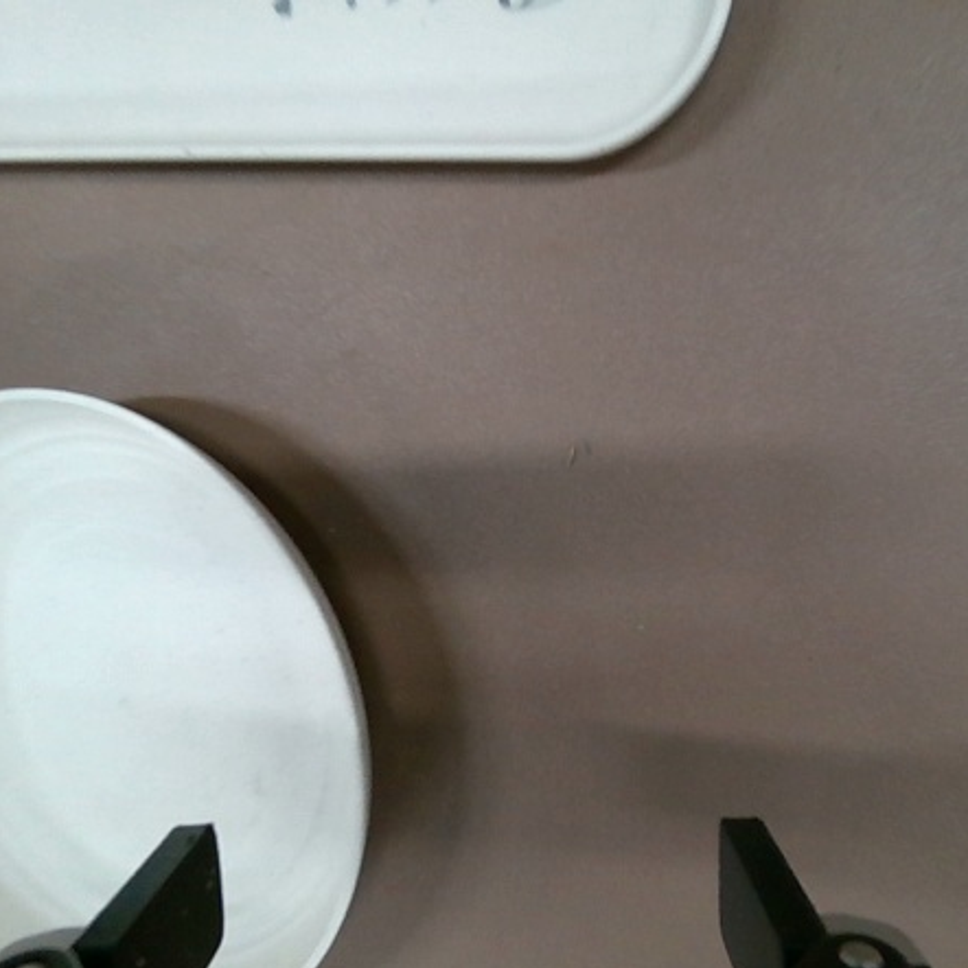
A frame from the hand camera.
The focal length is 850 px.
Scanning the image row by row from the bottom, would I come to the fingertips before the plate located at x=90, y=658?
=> Yes.
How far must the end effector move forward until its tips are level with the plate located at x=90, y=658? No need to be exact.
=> 11cm in the pointing direction.
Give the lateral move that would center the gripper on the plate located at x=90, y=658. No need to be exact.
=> It's 13cm left.
